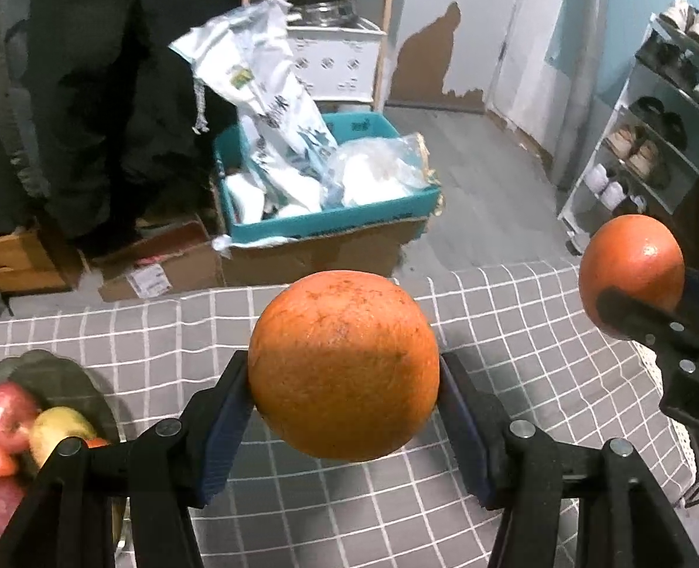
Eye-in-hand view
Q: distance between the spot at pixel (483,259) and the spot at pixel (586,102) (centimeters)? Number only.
87.4

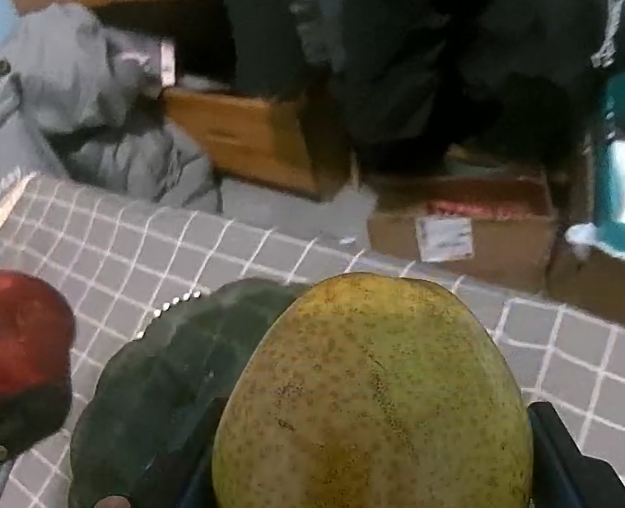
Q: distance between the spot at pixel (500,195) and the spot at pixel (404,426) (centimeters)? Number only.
71.2

